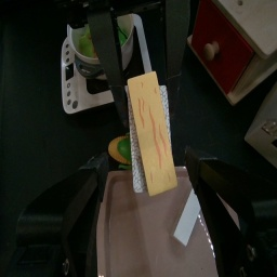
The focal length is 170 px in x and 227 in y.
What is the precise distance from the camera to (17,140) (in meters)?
0.309

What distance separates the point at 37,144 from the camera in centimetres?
30.5

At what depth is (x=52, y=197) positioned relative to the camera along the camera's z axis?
8.3cm

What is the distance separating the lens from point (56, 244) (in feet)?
0.230

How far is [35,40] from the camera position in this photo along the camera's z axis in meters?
0.382

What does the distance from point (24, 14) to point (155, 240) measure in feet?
1.581

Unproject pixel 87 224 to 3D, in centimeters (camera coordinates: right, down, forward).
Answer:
(-3.4, 4.2, 10.9)

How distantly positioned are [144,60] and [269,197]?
0.943ft

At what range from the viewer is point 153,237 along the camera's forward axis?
25.7cm

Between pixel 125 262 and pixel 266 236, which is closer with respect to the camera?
pixel 266 236

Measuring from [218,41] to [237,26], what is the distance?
0.125 ft

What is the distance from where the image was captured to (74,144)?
302 millimetres

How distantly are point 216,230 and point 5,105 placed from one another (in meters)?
0.398

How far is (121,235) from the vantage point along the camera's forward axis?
0.261 metres

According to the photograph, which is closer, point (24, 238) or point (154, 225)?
point (24, 238)

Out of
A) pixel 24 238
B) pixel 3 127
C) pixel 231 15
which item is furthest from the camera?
pixel 3 127

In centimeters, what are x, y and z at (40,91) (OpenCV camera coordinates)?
(-19.9, -7.0, 33.9)

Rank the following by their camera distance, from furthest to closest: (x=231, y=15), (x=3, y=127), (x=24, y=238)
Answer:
(x=3, y=127), (x=231, y=15), (x=24, y=238)

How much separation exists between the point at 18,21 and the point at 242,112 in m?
0.517

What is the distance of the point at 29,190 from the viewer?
0.281 metres

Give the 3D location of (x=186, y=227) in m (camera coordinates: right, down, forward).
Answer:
(0.067, 0.096, 0.239)

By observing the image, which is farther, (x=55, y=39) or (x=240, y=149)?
(x=55, y=39)

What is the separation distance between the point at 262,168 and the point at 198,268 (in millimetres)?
159
